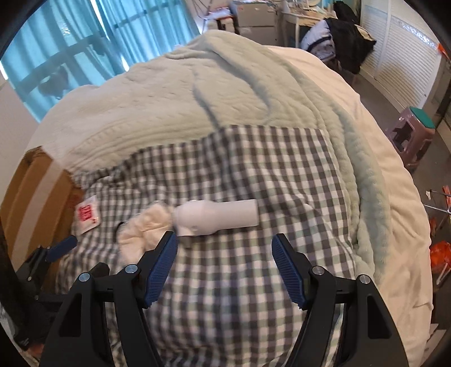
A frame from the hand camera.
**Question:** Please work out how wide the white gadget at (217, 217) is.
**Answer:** around 3.5 centimetres

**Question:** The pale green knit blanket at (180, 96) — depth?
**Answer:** around 33.3 centimetres

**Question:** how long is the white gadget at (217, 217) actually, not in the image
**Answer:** around 9.9 centimetres

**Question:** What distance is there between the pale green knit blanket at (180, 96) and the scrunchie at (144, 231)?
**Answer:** around 29.0 centimetres

